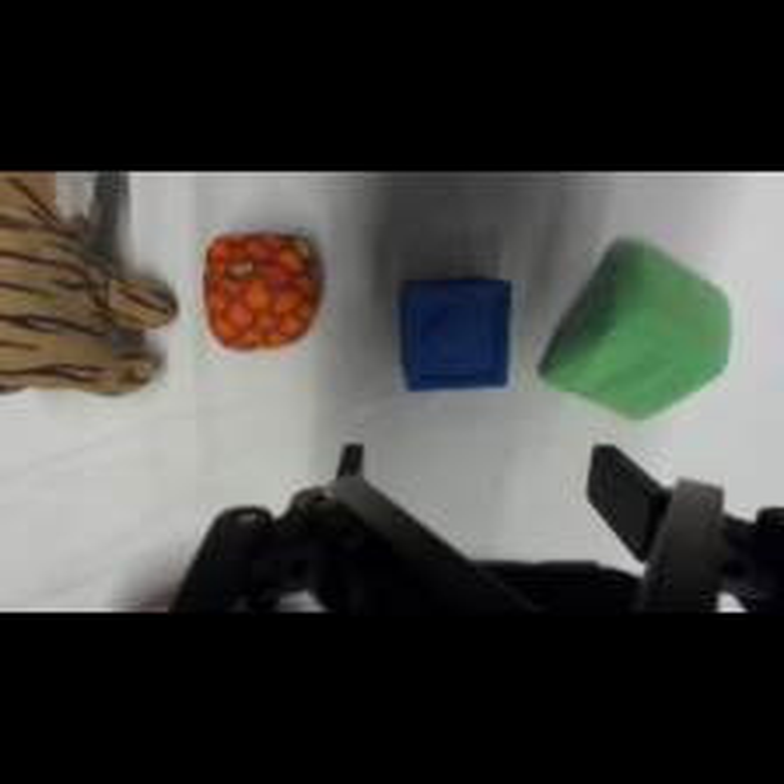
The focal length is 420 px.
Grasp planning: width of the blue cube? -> Approximately 6 centimetres.
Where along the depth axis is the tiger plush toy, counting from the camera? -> Approximately 20 centimetres.
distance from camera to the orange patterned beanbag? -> Approximately 21 centimetres.
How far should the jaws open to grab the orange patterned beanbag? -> Approximately 6 centimetres.
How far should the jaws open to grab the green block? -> Approximately 8 centimetres.
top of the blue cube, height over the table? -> Approximately 5 centimetres.
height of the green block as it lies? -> Approximately 5 centimetres.
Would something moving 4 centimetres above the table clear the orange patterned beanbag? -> Nope.
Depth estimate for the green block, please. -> Approximately 23 centimetres.
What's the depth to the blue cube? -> Approximately 22 centimetres.
